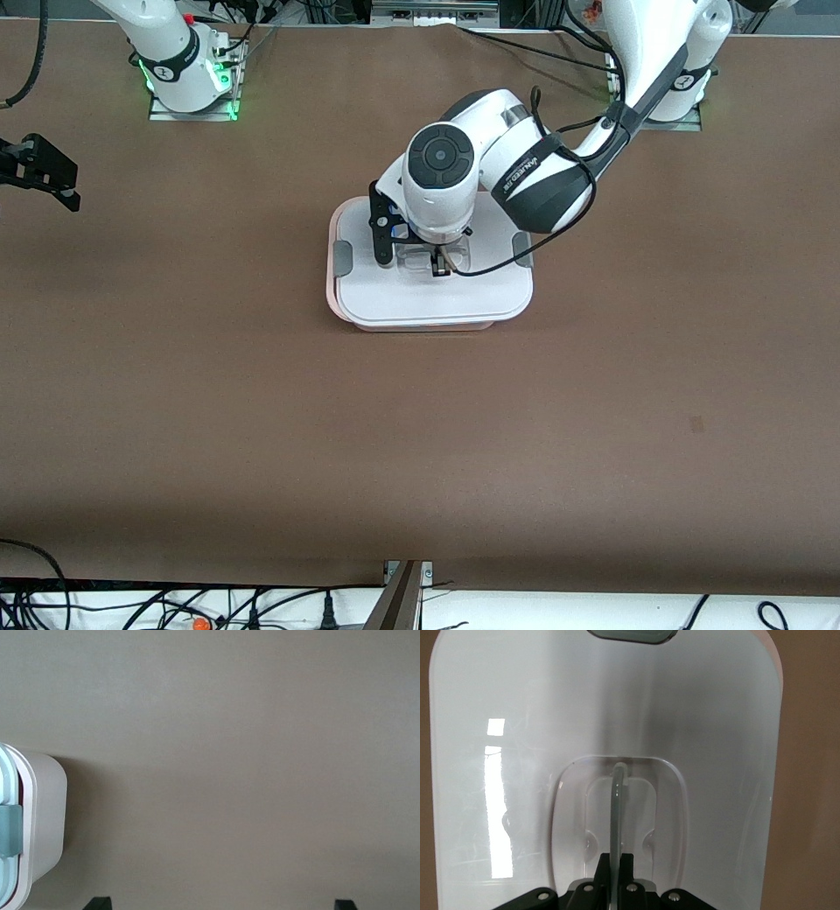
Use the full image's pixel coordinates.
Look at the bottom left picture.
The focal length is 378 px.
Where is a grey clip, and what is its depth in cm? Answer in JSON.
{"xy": [5, 829], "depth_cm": 46.0}
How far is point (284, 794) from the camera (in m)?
0.604
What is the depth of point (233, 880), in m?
0.616
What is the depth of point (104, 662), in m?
0.598
